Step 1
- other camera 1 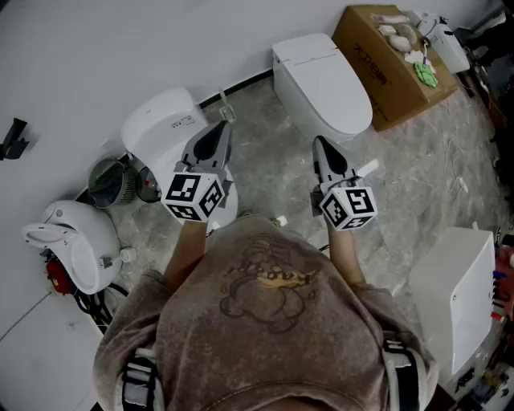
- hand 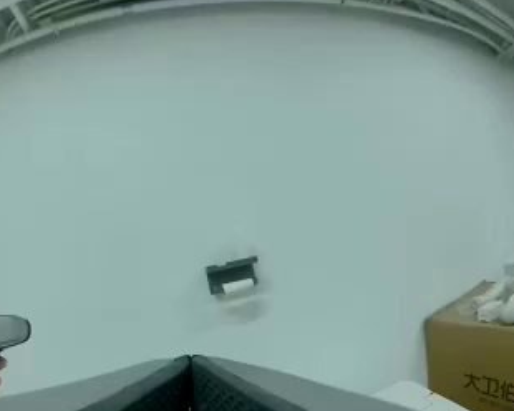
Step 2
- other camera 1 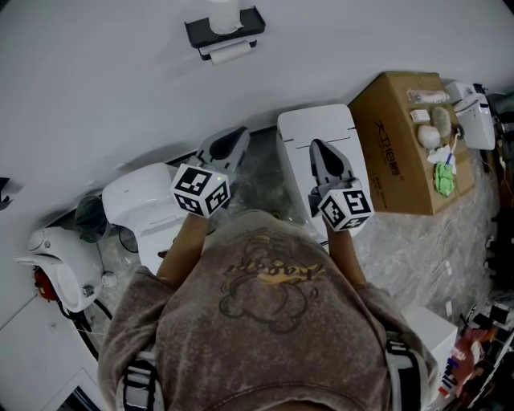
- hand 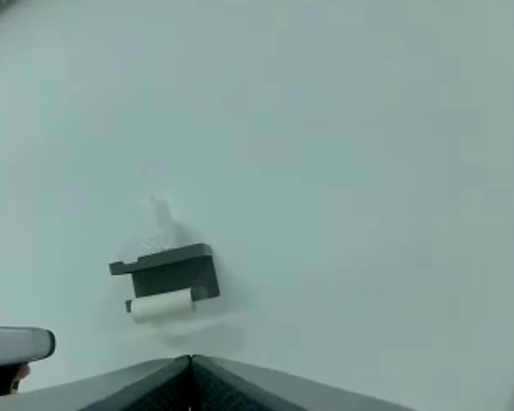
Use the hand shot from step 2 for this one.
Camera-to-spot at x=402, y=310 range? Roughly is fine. Depth: 46cm.
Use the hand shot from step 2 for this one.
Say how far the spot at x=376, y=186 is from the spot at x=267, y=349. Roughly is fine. Looks like 38cm.
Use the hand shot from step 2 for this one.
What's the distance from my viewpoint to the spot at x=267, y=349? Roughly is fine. It's roughly 43cm from the lens.
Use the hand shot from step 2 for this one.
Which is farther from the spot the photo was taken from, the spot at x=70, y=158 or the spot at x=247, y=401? The spot at x=70, y=158, it's more distant.
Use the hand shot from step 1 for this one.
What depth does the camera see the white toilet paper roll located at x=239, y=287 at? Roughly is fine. Around 77cm.
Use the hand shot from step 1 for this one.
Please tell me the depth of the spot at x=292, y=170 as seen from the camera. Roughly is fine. Approximately 106cm.
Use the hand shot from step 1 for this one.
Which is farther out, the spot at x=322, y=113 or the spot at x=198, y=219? The spot at x=322, y=113 is further away.
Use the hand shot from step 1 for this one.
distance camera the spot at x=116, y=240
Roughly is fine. Somewhere near 80cm.
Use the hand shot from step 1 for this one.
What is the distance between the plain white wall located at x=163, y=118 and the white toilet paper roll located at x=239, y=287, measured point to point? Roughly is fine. I get 75cm.
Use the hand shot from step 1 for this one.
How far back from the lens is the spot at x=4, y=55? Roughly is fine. The depth is 90cm.
